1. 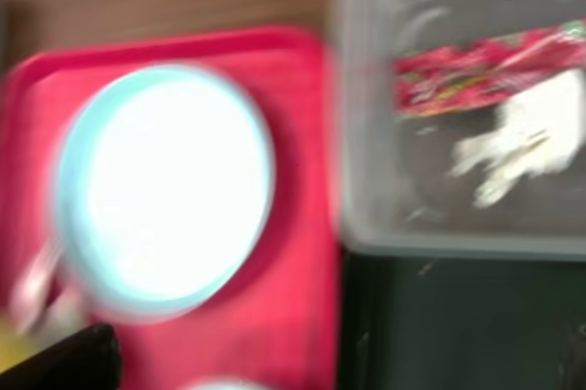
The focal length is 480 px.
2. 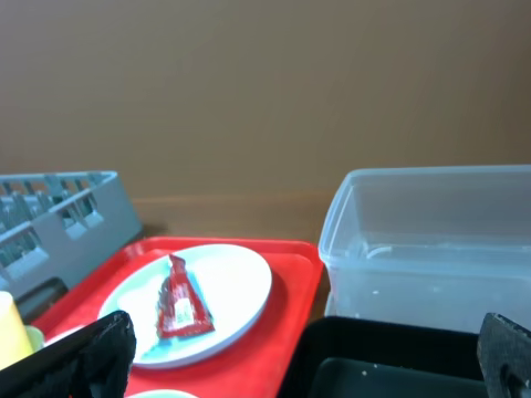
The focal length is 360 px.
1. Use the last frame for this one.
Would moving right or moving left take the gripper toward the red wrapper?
left
